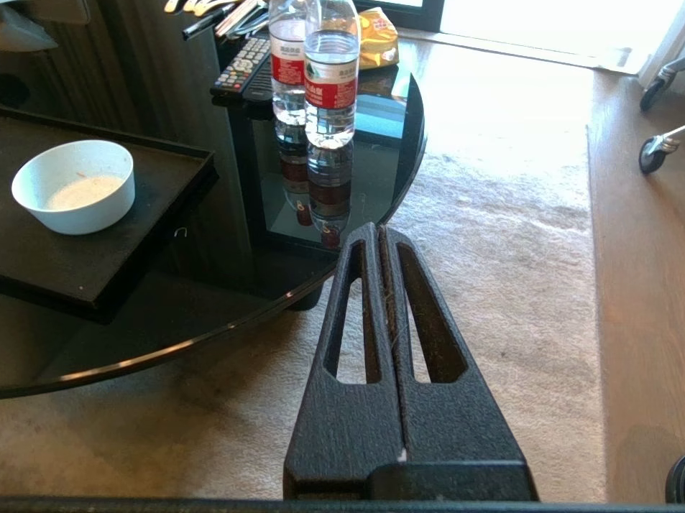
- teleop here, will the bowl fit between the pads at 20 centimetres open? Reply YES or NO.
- YES
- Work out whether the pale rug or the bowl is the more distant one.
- the pale rug
